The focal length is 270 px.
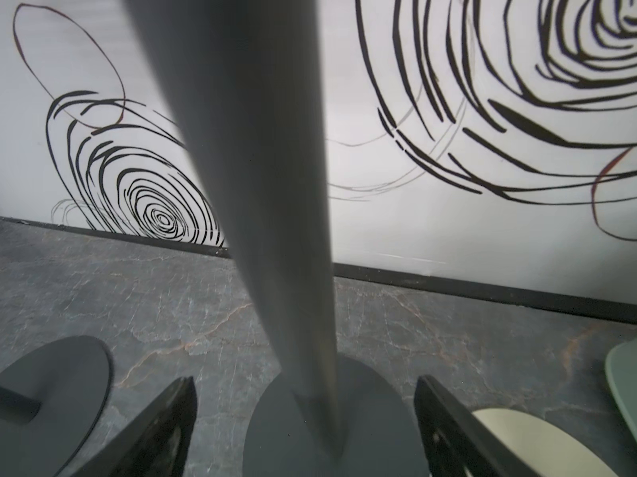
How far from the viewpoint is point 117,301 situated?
321 millimetres

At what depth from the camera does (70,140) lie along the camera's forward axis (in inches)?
13.44

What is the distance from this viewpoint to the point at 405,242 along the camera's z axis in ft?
1.063

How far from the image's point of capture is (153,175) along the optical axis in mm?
350

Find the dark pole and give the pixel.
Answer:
(261,206)

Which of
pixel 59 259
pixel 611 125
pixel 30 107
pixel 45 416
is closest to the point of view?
pixel 611 125

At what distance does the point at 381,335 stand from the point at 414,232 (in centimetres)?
11.4

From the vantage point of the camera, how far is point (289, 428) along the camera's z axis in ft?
0.741

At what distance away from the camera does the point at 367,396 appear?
9.43 inches

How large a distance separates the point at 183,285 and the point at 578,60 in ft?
1.354

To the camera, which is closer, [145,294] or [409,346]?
[409,346]

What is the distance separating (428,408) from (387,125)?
216mm

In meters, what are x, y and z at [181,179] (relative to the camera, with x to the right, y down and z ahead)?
(-0.182, -0.073, 0.344)

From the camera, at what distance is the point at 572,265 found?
0.291 m

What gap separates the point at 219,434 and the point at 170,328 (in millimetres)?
125

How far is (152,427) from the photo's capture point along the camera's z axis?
0.223 feet

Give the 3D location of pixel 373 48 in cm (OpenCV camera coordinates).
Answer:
(4.2, -13.8, 20.9)

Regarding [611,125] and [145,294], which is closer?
[611,125]
